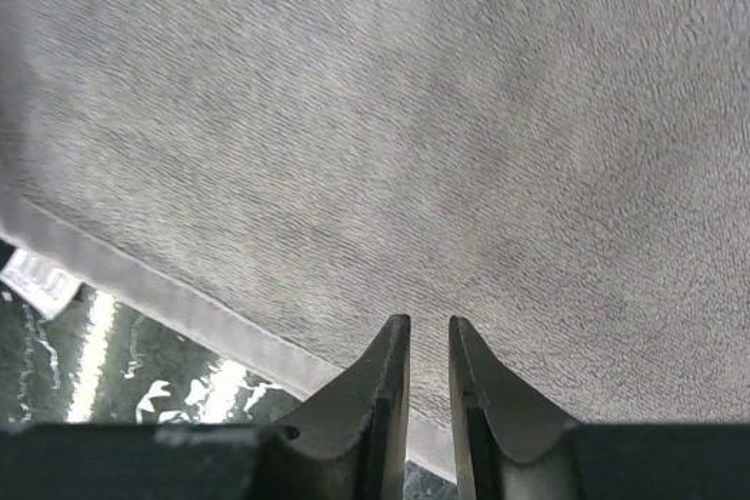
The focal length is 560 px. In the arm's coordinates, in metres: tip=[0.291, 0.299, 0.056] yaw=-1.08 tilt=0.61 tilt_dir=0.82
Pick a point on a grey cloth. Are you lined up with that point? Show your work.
Grey cloth: at (472, 95)
Where the gripper would land, going straight down: (458, 276)
Gap right in the picture: about 0.005 m
Gap up in the picture: about 0.060 m
Picture right, in the arm's axes = (cos(yaw), sin(yaw)) = (cos(-1.08), sin(-1.08)) = (0.471, -0.882)
Picture up, in the arm's axes = (-sin(yaw), cos(yaw)) = (0.882, 0.471)
Move = gap right * picture right + gap up * picture up = 0.005 * (0.471, -0.882) + 0.060 * (0.882, 0.471) = (0.055, 0.024) m
Goal = tip + move = (0.291, 0.299) + (0.055, 0.024) = (0.346, 0.323) m
Length of the move = sqrt(0.055^2 + 0.024^2) = 0.060 m
Lined up (within 0.02 m)? 0.060 >= 0.02, so no
